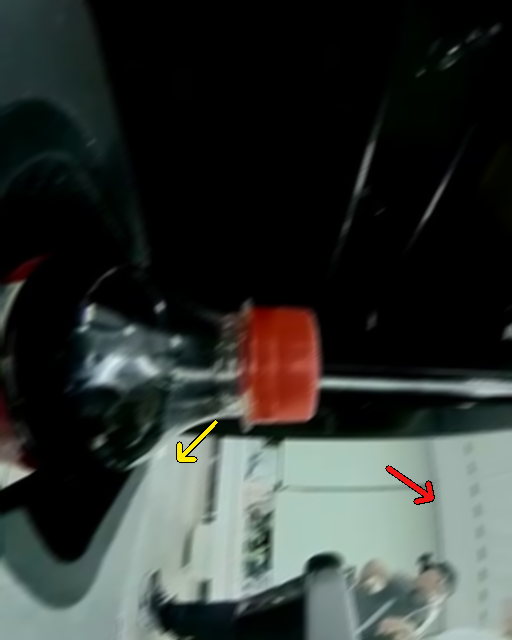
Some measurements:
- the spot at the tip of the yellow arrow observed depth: 1.6 m
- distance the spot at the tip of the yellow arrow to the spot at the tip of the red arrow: 2.9 m
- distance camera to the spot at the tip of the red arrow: 2.5 m
